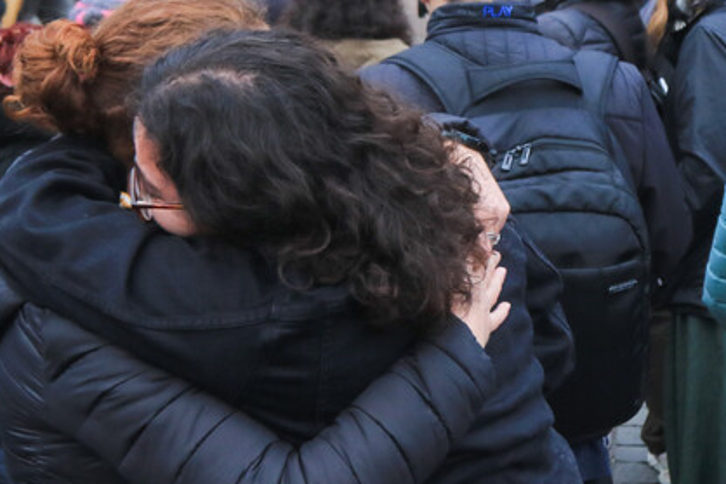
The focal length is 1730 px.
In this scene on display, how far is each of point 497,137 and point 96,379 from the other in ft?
4.62

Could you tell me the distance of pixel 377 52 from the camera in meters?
4.61

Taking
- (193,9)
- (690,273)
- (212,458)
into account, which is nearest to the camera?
(212,458)

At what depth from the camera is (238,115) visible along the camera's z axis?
1871mm

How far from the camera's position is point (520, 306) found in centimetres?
215

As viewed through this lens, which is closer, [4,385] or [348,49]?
[4,385]

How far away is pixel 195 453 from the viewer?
1896mm

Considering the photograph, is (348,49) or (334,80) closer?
(334,80)

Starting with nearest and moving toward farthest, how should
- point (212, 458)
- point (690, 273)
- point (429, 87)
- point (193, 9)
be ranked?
1. point (212, 458)
2. point (193, 9)
3. point (429, 87)
4. point (690, 273)

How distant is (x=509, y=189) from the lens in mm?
3146

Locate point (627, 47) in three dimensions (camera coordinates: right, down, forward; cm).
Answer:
(70, -51, 454)

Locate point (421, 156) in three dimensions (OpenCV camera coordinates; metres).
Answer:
(0.07, -0.10, 1.97)

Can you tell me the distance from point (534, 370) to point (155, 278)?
1.72 feet

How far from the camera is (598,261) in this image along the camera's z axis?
10.4ft

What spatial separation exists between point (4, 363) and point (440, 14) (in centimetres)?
156

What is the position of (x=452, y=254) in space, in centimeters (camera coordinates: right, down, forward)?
(10, 1, 196)

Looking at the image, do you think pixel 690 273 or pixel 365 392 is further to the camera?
pixel 690 273

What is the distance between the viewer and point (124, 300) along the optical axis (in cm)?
189

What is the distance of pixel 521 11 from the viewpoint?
11.1ft

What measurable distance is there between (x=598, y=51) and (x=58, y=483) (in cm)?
208

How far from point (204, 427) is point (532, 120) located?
1453mm

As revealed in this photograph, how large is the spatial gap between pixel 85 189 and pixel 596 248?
136cm

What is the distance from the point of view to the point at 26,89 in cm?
218
